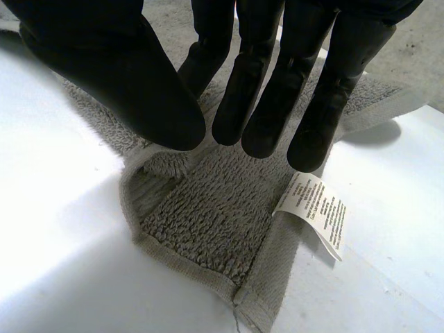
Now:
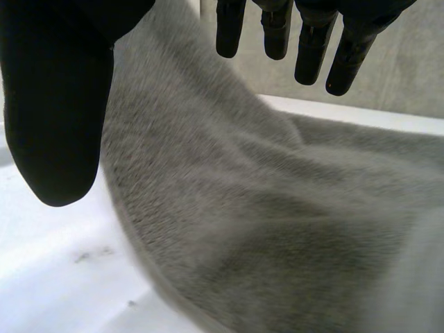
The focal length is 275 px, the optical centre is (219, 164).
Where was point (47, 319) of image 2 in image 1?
out of view
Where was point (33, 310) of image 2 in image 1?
out of view
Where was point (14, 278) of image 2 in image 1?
out of view
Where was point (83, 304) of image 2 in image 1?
out of view
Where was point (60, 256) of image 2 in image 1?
out of view
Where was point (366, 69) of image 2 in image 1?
out of view
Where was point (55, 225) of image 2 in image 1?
out of view
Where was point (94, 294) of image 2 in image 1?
out of view
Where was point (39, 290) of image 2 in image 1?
out of view
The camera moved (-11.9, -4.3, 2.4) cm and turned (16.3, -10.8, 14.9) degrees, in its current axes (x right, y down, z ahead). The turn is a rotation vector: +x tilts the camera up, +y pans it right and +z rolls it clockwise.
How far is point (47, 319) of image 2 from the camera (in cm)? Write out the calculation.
In image 1: out of view, so can't triangulate
Depth by eye: about 20.9 cm
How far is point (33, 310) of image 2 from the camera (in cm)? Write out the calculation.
In image 1: out of view, so can't triangulate
Depth by eye: about 21.6 cm
